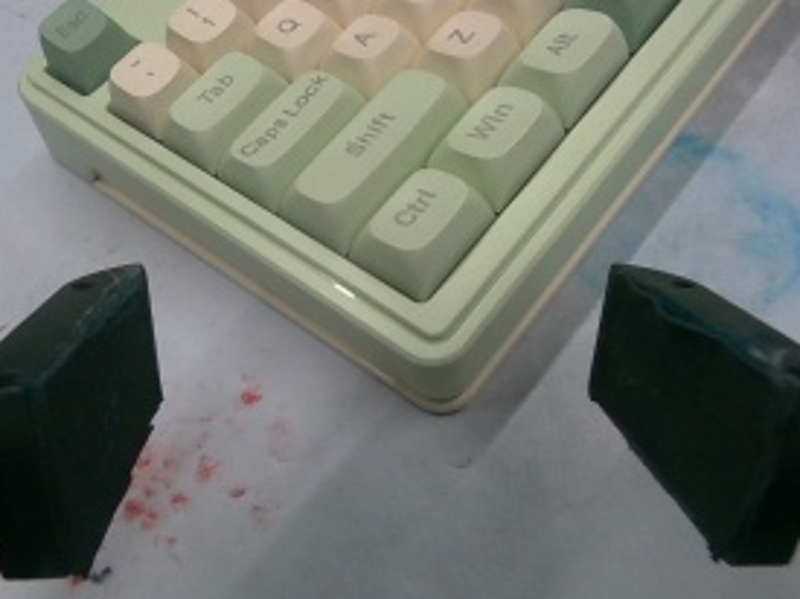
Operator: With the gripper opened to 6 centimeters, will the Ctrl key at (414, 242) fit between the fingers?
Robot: Yes
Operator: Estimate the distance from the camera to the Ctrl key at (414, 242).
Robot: 11.0 centimeters
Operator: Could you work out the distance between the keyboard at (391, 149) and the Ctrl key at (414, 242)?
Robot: 2.2 centimeters
